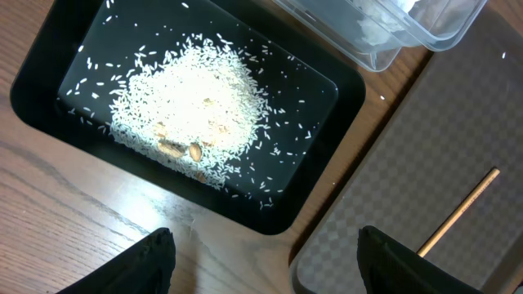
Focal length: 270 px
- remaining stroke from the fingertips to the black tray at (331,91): 8.8 inches.
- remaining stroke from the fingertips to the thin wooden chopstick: 8.9 inches.
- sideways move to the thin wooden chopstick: 11.6 inches right.
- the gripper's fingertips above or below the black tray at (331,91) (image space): Below.
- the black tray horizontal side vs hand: Right.
